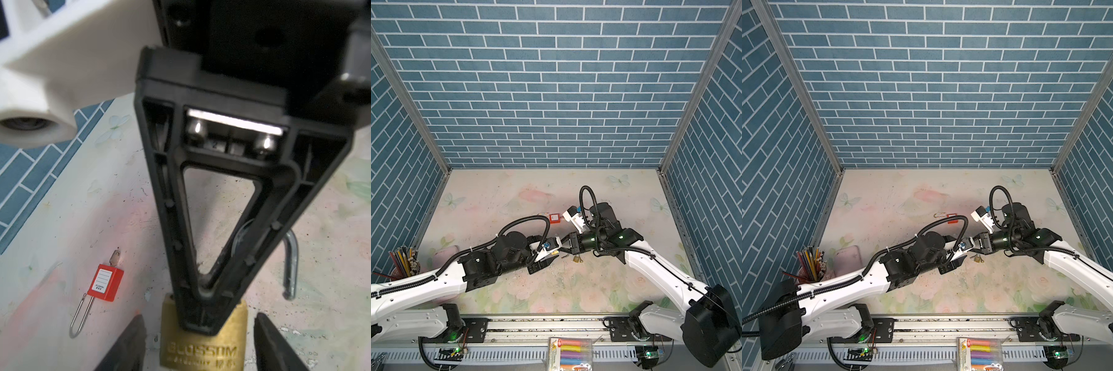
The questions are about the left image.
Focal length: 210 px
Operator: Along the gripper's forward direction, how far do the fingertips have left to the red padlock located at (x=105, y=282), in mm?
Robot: 176 mm.
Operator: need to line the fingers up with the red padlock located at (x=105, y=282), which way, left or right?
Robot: Left.
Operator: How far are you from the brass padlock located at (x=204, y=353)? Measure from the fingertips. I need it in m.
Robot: 0.011 m.
